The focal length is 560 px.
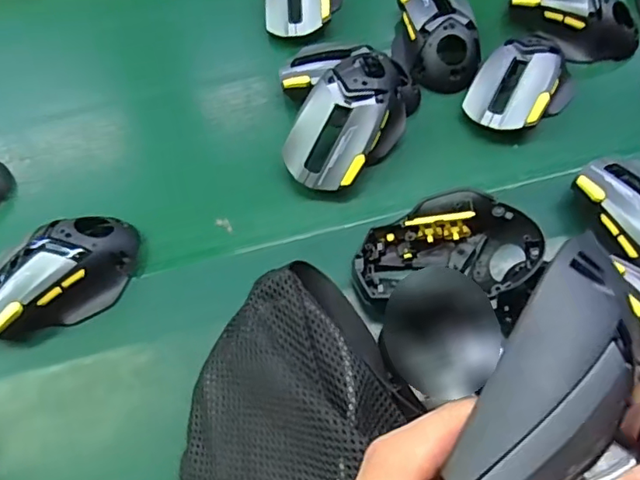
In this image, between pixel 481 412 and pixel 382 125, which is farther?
pixel 382 125

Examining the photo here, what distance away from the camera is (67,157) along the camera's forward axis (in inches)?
18.30

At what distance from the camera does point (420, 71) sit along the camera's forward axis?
0.486m

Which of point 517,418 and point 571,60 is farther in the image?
point 571,60

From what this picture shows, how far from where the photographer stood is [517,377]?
162 mm

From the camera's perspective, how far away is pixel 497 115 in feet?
1.440

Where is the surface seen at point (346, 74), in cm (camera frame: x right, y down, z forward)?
(2.0, -12.4, 41.5)

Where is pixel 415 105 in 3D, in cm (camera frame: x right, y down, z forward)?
(8.1, -11.4, 47.1)

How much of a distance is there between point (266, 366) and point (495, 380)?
0.182 m

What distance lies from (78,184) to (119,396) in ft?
0.614

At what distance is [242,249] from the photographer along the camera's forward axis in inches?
16.17

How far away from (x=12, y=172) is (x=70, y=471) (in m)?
0.253

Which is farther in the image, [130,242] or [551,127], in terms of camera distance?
[551,127]

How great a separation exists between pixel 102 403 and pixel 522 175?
1.141 ft

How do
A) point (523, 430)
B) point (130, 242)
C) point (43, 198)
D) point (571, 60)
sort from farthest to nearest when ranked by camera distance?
point (571, 60), point (43, 198), point (130, 242), point (523, 430)

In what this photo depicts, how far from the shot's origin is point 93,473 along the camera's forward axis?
1.104ft

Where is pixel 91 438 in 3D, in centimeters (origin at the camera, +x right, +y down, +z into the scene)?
(-14.2, 12.3, 34.6)

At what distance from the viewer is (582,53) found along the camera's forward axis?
489 millimetres

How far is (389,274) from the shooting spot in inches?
14.98

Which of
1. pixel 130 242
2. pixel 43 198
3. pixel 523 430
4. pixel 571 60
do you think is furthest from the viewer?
pixel 571 60

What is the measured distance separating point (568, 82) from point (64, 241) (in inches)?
16.27

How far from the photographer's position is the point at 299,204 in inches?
16.73

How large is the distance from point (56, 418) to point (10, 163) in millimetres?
228
